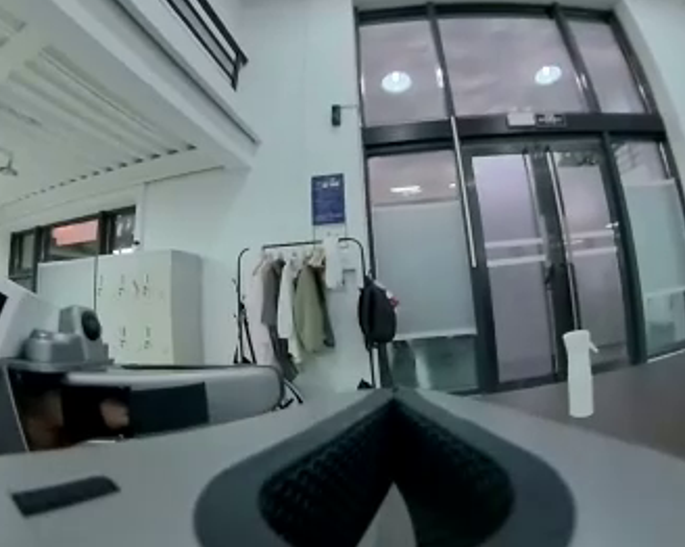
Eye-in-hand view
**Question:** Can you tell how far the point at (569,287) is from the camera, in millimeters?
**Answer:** 2392 millimeters.

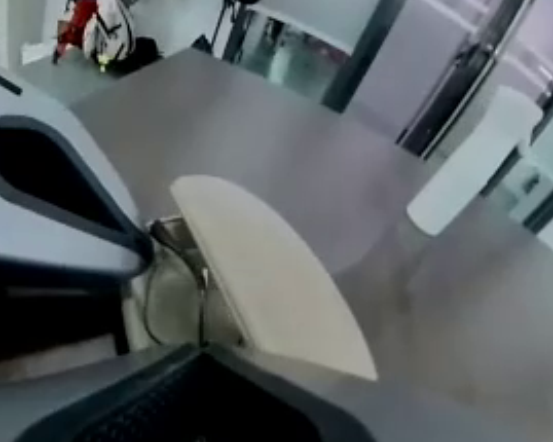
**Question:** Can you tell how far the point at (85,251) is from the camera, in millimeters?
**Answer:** 107 millimeters.

